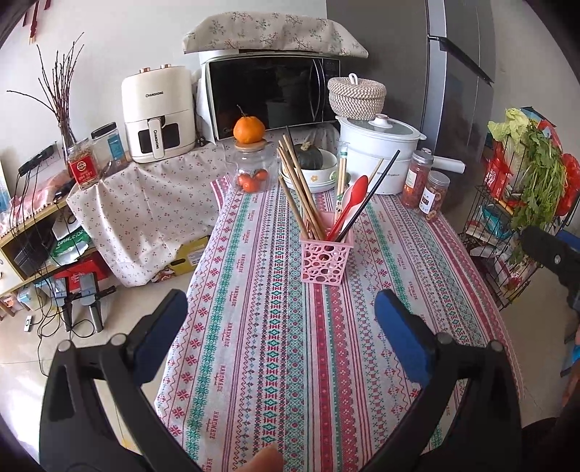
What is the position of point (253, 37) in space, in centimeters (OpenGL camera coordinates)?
(-7.2, 51.5, -43.5)

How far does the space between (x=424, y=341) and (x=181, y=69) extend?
748 millimetres

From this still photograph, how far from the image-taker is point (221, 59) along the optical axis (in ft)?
1.504

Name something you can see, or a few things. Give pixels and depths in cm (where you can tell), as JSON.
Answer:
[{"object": "black microwave", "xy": [268, 96], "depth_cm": 59.1}, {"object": "pale floor", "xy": [21, 352]}, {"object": "long table", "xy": [290, 344], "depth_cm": 28.5}, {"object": "white air fryer", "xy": [157, 112], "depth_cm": 50.8}]

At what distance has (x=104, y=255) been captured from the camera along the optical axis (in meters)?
0.612

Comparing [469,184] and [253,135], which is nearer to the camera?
[253,135]

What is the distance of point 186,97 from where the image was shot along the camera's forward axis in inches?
21.94

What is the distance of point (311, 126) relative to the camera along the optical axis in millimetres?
753

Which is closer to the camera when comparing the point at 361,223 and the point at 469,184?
the point at 361,223

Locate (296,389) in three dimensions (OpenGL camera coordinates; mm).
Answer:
(21, -207, -232)

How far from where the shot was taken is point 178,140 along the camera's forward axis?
1.950 ft

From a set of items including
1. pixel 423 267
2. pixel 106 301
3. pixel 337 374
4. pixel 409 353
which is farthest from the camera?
pixel 106 301

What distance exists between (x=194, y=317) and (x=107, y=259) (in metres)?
0.575

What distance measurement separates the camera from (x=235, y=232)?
47.1cm

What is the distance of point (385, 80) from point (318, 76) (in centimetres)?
28.5

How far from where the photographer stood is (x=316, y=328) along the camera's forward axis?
0.303 m

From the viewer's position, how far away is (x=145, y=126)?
514mm

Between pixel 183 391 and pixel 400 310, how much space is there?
0.967 feet
